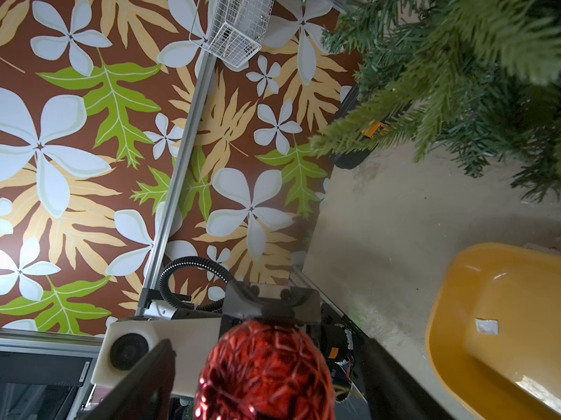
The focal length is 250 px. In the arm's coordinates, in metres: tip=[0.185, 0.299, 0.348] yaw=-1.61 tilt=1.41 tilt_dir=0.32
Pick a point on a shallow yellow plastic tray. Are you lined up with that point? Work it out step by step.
Shallow yellow plastic tray: pixel (548, 296)
Where the gripper would land if lowered vertically: (267, 353)
Offset right in the image: about -0.006 m (as if seen from straight overhead; perspective puts the point's pixel right of the landing spot)
Offset up in the image: about 0.087 m
Image right, in the arm's axes = (cos(yaw), sin(yaw)) = (cos(-1.61), sin(-1.61)) = (-0.039, -0.999)
Image up, in the arm's axes = (-sin(yaw), cos(yaw)) = (0.999, -0.039)
Move = offset right * image right + offset up * image up = -0.006 * (-0.039, -0.999) + 0.087 * (0.999, -0.039) = (0.087, 0.003) m
Target = tip + move = (0.185, 0.299) + (0.087, 0.003) = (0.272, 0.302) m
Length of the move = sqrt(0.087^2 + 0.003^2) = 0.087 m
Lined up (within 0.02 m)? 0.087 >= 0.02, so no
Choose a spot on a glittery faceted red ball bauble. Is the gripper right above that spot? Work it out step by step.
Glittery faceted red ball bauble: pixel (265, 386)
Where the gripper would land if lowered vertically: (267, 353)
Offset right in the image: about 0.001 m
Offset up in the image: about -0.010 m
Image right, in the arm's axes = (cos(yaw), sin(yaw)) = (cos(-1.61), sin(-1.61)) = (-0.039, -0.999)
Image up, in the arm's axes = (-sin(yaw), cos(yaw)) = (0.999, -0.039)
Move = offset right * image right + offset up * image up = 0.001 * (-0.039, -0.999) + (-0.010) * (0.999, -0.039) = (-0.010, -0.001) m
Target = tip + move = (0.185, 0.299) + (-0.010, -0.001) = (0.175, 0.298) m
Length of the move = sqrt((-0.010)^2 + (-0.001)^2) = 0.010 m
Lined up (within 0.02 m)? 0.010 < 0.02, so yes
